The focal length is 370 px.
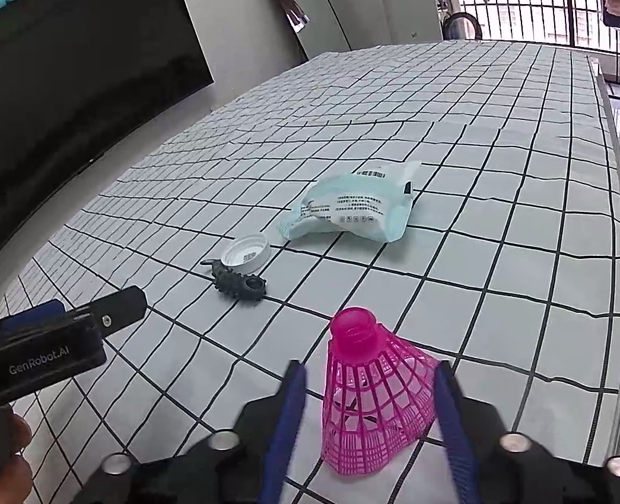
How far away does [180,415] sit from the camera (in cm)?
19.5

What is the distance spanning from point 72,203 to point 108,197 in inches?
34.49

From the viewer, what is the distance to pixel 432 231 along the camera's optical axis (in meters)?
0.25

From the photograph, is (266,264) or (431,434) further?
(266,264)

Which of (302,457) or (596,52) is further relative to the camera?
(596,52)

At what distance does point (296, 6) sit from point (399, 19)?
0.64 m

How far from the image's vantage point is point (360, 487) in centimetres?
13.3

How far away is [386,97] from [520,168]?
0.30 metres

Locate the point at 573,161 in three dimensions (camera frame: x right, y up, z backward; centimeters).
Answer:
(23.5, 9.1, -26.3)

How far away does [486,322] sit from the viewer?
0.575ft

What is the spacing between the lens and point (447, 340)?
177mm

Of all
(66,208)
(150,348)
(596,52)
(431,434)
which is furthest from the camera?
(596,52)

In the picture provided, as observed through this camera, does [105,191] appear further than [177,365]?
Yes

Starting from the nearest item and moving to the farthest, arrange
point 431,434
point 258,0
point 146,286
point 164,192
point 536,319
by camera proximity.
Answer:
point 431,434
point 536,319
point 146,286
point 164,192
point 258,0

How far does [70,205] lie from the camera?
1249 millimetres

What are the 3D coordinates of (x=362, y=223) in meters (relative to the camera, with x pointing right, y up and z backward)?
(0.035, 0.019, -0.240)

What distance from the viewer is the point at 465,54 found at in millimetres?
669

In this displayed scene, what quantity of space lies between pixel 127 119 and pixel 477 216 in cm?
151.6

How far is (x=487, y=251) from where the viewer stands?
21.5 cm

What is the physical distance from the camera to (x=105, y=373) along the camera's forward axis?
9.71 inches

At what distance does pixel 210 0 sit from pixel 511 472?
2.11 m

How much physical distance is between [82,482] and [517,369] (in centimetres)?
27.6

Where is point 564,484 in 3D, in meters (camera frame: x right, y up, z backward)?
(0.052, -0.048, -0.051)
